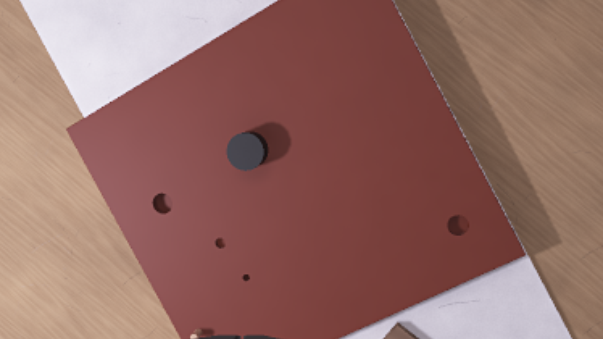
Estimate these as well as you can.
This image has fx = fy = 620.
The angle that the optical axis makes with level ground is 79 deg.
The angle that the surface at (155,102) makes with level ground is 0 deg.
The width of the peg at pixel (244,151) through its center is 1 in.
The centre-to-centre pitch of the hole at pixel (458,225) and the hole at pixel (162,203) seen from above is 7 in.
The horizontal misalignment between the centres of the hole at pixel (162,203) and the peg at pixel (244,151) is 3 in.
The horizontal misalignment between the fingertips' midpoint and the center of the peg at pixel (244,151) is 2 in.
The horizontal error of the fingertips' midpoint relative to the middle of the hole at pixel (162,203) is 4 in.
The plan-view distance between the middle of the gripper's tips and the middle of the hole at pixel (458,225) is 3 in.
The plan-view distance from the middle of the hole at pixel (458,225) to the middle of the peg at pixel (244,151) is 5 in.
